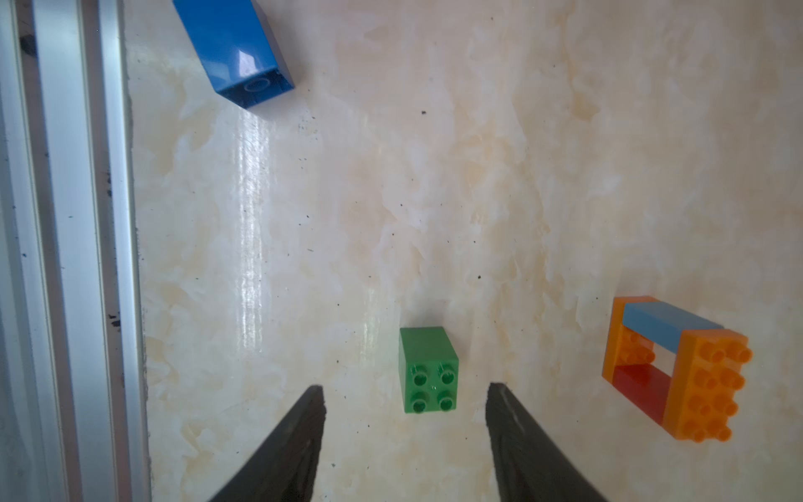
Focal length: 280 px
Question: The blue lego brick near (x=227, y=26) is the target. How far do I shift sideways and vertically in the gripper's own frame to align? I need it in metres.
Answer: The sideways and vertical offset from the gripper's axis to the blue lego brick near (x=227, y=26) is 0.081 m to the left and 0.112 m up.

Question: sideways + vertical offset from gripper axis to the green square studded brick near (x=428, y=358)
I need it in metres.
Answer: Shift 0.014 m to the right and 0.043 m down.

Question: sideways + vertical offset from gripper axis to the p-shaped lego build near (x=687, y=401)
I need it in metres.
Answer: To line the gripper up with the p-shaped lego build near (x=687, y=401) in its own frame, it should move 0.168 m to the right and 0.066 m down.

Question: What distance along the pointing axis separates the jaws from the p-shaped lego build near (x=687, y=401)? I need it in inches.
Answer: 1.9 in.

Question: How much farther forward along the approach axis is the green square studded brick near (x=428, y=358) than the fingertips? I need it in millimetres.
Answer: Roughly 57 mm.

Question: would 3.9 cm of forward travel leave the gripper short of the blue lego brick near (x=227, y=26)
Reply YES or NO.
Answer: YES

